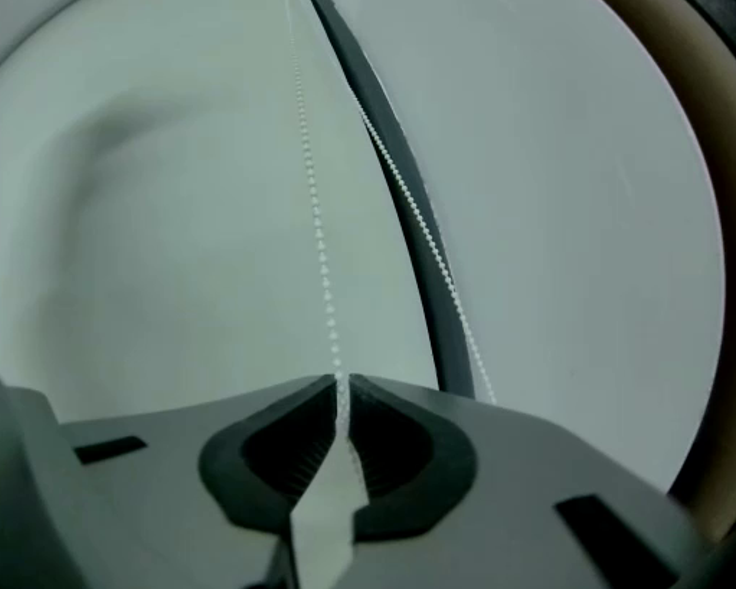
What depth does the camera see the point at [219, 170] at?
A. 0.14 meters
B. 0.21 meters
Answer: B. 0.21 meters
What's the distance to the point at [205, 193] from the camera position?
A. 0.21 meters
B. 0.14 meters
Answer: A. 0.21 meters
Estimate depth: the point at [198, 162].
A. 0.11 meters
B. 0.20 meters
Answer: B. 0.20 meters
